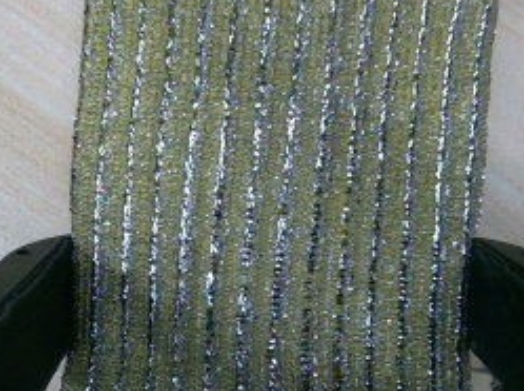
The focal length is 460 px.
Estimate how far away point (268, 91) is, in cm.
9.0
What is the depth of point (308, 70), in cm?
9.0
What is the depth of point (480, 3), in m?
0.090
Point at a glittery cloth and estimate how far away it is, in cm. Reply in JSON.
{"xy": [283, 106], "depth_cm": 9.0}
